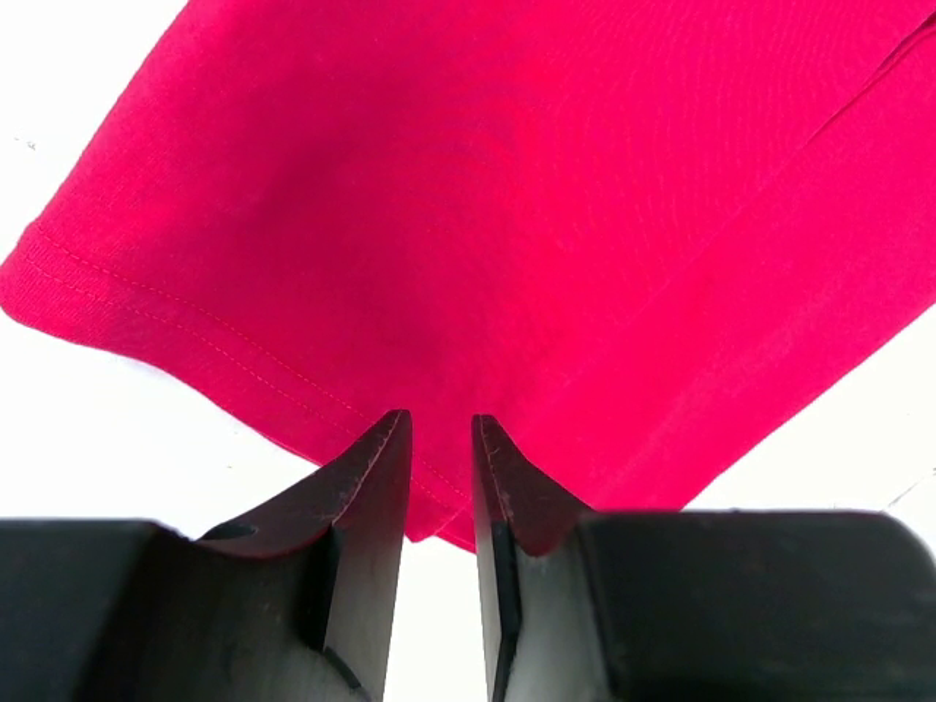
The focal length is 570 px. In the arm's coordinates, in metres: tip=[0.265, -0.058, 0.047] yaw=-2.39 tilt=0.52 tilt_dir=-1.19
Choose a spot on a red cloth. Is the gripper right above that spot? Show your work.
Red cloth: at (619, 227)
Spot straight below the gripper: (423, 376)
Offset right in the picture ≈ 0.058 m
Offset up in the picture ≈ 0.044 m
Picture right, in the arm's axes = (cos(yaw), sin(yaw)) = (cos(-2.39), sin(-2.39)) = (-0.731, -0.683)
Picture up, in the arm's axes = (-sin(yaw), cos(yaw)) = (0.683, -0.731)
Move = offset right · picture right + offset up · picture up = 0.058 · (-0.731, -0.683) + 0.044 · (0.683, -0.731) = (-0.012, -0.072) m
New position = tip + move = (0.265, -0.058) + (-0.012, -0.072) = (0.253, -0.130) m
Distance to move = √((-0.012)² + (-0.072)²) = 0.073 m
Lined up (within 0.02 m)? 0.073 ≥ 0.02, so no
